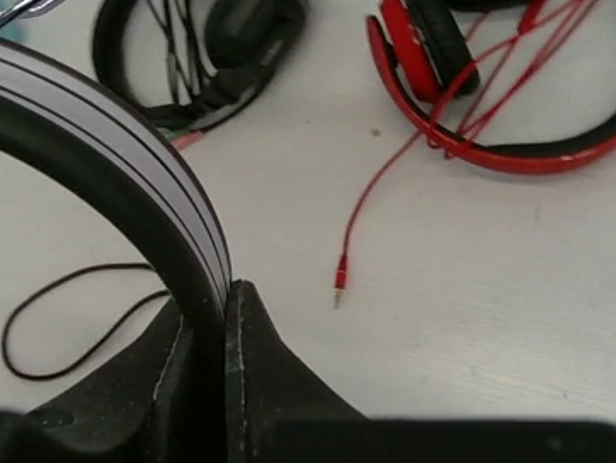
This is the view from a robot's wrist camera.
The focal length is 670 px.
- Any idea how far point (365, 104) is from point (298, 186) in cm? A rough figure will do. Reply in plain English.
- ~8 cm
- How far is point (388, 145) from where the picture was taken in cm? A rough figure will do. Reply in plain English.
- Depth: 49 cm.
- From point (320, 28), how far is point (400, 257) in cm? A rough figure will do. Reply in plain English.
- roughly 20 cm
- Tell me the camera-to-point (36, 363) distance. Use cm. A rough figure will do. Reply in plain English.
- That's 53 cm.
